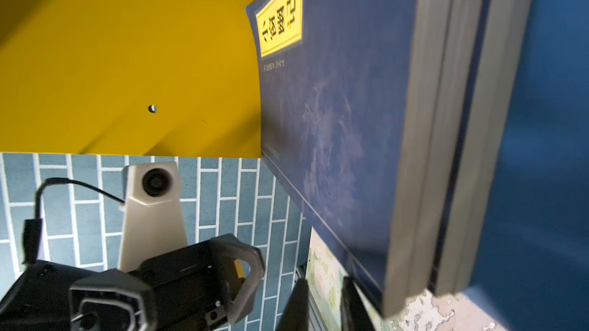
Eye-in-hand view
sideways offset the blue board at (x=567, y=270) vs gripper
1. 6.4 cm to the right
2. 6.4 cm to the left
1
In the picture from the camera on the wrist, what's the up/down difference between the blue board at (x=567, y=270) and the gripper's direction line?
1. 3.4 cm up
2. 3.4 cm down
1
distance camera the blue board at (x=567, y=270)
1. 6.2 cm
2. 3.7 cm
1
